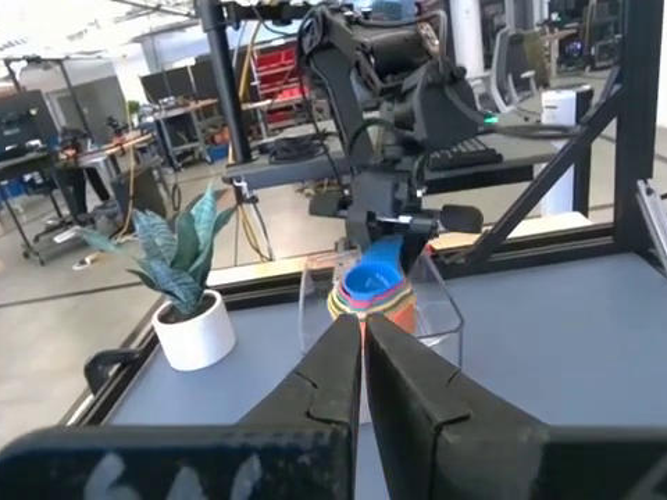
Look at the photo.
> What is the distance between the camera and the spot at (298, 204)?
385.4 centimeters
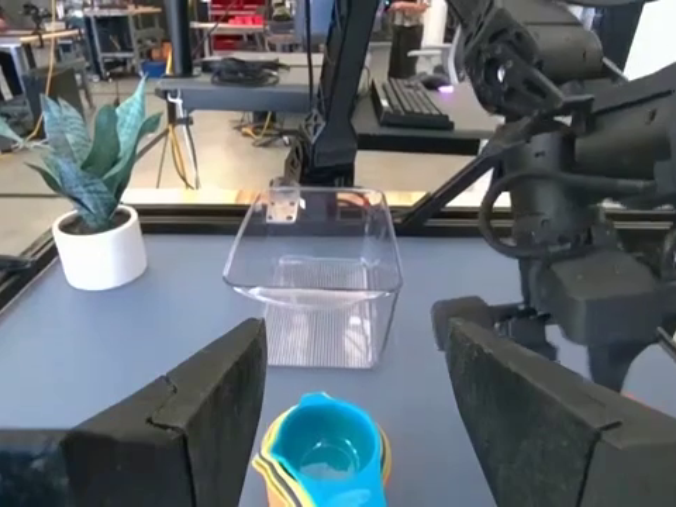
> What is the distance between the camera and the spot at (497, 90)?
30.4 centimeters
